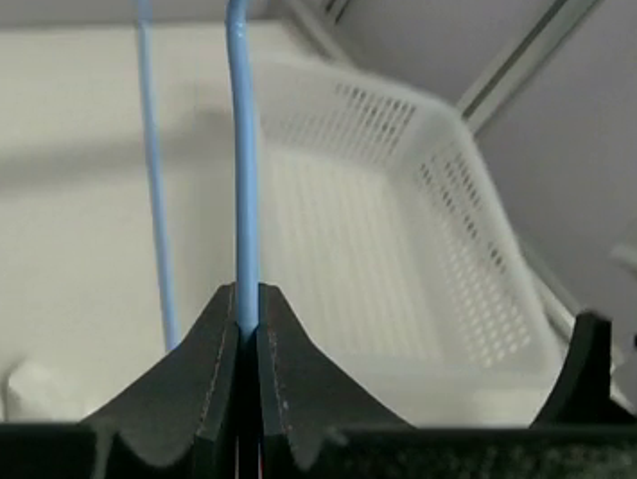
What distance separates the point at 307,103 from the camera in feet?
2.437

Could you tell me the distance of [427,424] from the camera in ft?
2.080

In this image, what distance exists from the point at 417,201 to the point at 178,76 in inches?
11.84

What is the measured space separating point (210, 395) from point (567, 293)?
0.804 m

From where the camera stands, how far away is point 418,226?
0.775 m

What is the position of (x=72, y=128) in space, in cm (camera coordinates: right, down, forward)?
(-23.5, -10.6, 65.2)

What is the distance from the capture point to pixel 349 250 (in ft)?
2.357

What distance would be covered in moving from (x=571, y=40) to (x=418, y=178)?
0.728 feet

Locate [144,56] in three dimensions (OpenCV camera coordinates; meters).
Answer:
(-0.199, -0.209, 0.783)

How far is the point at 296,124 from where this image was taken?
0.755 metres

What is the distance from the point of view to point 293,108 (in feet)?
2.436

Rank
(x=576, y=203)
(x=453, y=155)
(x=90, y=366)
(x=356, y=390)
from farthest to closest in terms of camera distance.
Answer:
(x=576, y=203) > (x=453, y=155) > (x=90, y=366) > (x=356, y=390)

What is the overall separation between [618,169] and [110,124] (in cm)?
54.0

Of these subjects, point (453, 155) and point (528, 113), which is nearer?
point (453, 155)

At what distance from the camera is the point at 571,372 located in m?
0.412

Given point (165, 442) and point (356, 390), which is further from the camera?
point (356, 390)

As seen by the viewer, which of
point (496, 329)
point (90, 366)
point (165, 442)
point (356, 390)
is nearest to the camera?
point (165, 442)

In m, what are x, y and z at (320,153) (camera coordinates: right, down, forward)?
(0.001, -0.096, 0.783)

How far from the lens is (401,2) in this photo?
0.951 meters

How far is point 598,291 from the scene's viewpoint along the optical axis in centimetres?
83.3

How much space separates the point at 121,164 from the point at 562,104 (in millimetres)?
491

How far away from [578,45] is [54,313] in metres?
0.608

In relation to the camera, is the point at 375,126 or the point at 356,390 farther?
the point at 375,126
